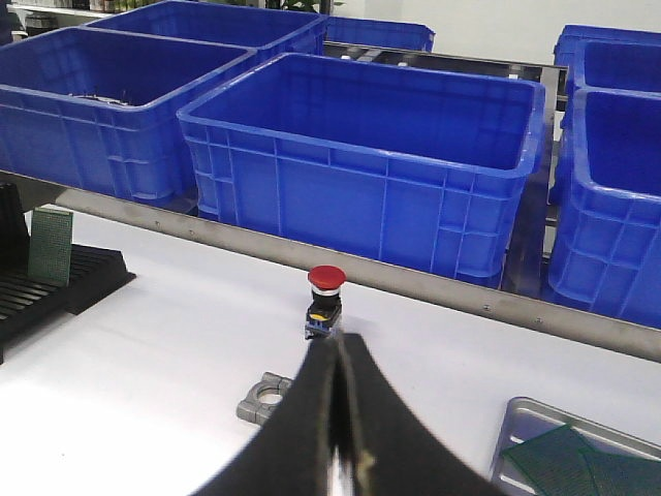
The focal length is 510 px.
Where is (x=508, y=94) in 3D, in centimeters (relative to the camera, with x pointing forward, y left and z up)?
(76.0, -26.9, 21.0)

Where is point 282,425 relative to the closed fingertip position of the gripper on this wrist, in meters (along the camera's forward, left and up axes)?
(-0.038, 0.010, 0.003)

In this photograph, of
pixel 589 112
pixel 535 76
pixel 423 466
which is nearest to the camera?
pixel 423 466

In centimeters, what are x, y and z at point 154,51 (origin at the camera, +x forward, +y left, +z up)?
(96.0, 32.4, 34.7)

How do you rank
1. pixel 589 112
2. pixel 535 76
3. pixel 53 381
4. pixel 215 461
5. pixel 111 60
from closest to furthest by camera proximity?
1. pixel 215 461
2. pixel 53 381
3. pixel 589 112
4. pixel 111 60
5. pixel 535 76

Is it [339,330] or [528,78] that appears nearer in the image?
[339,330]

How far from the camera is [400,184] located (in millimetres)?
565

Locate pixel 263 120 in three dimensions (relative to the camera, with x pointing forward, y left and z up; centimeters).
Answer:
(83.5, 10.4, 19.0)

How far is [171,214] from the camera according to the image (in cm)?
72.1

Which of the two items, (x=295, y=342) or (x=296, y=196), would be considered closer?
(x=295, y=342)

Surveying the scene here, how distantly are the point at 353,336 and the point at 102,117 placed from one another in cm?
66.5

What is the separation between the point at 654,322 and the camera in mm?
541

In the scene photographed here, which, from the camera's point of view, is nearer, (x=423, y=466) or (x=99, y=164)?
(x=423, y=466)

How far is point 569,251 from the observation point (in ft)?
1.775

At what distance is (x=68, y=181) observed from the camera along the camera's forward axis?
2.564 ft

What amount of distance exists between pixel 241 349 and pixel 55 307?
198 mm

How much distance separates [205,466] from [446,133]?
619 mm

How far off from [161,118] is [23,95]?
0.203 metres

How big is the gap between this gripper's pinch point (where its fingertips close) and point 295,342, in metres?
0.426

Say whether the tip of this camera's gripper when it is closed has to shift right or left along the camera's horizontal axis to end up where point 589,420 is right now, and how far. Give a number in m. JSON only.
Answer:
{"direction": "right", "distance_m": 0.225}

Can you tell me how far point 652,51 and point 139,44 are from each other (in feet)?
3.102

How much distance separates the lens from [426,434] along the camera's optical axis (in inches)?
2.98

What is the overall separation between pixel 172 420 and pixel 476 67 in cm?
123.1

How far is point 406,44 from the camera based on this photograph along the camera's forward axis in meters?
2.063

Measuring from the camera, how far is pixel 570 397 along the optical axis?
48.4 centimetres

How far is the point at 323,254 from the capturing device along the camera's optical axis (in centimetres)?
65.1

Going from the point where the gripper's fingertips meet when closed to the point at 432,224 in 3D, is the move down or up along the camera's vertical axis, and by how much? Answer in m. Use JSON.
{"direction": "up", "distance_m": 0.045}
